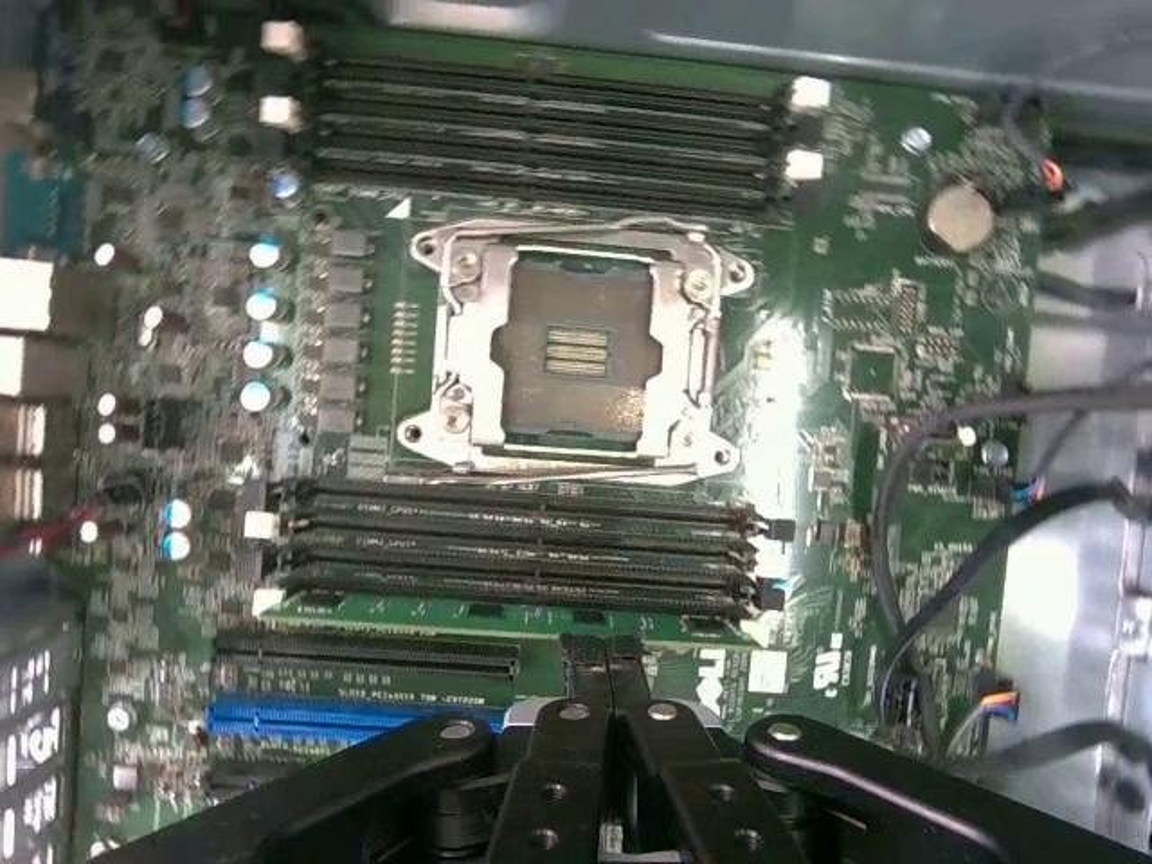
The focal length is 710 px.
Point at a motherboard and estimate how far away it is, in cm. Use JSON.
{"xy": [497, 355], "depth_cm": 21.1}
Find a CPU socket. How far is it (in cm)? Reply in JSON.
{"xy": [578, 332], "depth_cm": 21.2}
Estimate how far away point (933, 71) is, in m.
0.21
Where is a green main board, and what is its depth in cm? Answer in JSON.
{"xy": [861, 332], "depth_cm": 21.9}
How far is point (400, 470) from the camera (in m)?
0.21
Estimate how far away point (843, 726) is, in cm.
22.5
